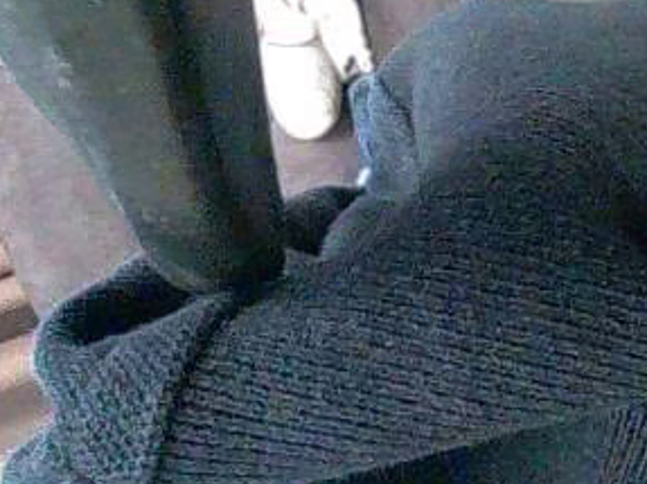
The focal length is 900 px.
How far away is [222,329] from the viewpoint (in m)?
0.091

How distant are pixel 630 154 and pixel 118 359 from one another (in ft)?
0.187

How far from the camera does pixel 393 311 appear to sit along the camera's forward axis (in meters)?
0.081

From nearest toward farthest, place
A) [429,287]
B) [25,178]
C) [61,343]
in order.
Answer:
1. [429,287]
2. [61,343]
3. [25,178]

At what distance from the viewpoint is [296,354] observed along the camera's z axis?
0.277 ft

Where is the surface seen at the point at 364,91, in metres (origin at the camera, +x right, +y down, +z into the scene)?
(0.008, -0.026, 0.161)

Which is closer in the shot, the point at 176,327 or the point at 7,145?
the point at 176,327

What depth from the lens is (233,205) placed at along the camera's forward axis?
0.286ft

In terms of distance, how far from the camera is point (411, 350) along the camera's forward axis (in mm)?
78

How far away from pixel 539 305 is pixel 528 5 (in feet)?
0.271

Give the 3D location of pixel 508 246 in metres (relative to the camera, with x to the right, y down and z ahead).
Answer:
(0.017, 0.000, 0.081)

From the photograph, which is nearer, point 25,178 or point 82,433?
point 82,433

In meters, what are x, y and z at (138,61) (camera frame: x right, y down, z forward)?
(-0.013, -0.012, 0.067)

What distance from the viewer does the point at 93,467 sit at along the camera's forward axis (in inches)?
3.75

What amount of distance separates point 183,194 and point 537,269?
0.032 meters

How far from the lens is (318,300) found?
87 millimetres

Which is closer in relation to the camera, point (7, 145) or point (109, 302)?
point (109, 302)

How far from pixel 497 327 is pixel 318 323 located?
0.017 metres

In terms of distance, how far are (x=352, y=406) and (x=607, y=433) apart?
0.026m

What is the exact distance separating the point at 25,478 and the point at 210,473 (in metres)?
0.029

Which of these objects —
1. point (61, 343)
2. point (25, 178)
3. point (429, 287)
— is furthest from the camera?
point (25, 178)

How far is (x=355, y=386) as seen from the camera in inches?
3.17

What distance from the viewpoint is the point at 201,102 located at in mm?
73
